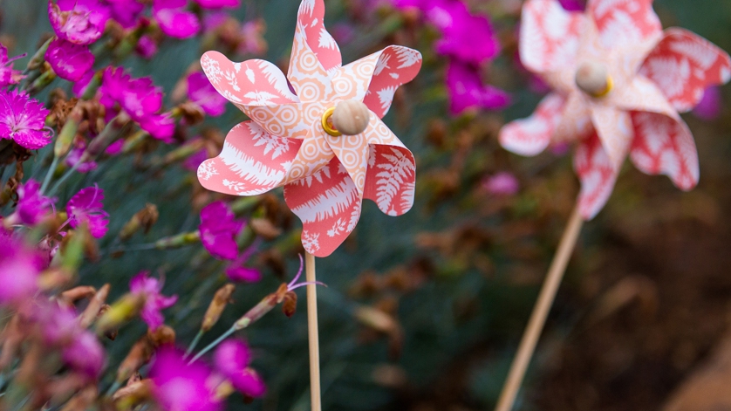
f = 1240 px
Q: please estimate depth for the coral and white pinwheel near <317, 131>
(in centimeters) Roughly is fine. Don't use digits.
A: Forty-nine centimetres
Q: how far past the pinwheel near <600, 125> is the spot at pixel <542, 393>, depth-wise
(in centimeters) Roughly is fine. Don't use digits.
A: Twenty-one centimetres
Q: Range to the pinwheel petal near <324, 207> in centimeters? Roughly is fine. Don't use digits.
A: Fifty centimetres
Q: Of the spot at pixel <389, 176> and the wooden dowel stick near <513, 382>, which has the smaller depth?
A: The spot at pixel <389, 176>
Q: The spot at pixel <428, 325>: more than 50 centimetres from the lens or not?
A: Yes
